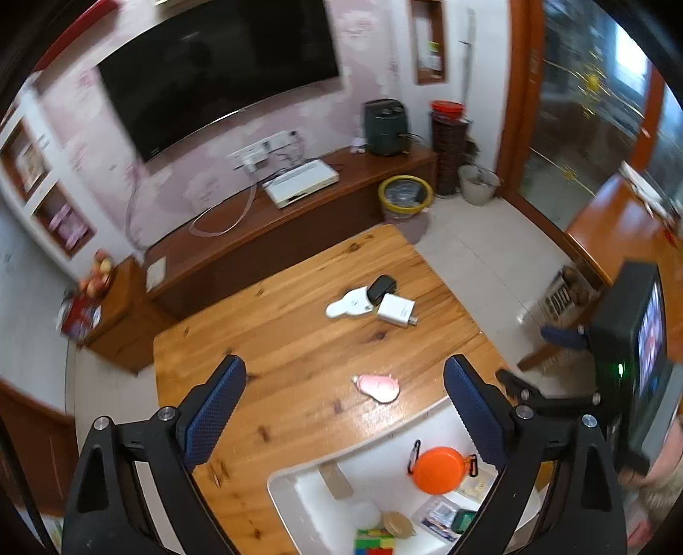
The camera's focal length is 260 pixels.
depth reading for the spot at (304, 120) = 118.0 centimeters.
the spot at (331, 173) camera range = 118.0 centimeters.
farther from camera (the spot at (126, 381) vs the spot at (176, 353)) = The spot at (126, 381).
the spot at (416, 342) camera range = 43.0 centimeters.
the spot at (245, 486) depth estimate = 32.0 centimeters.
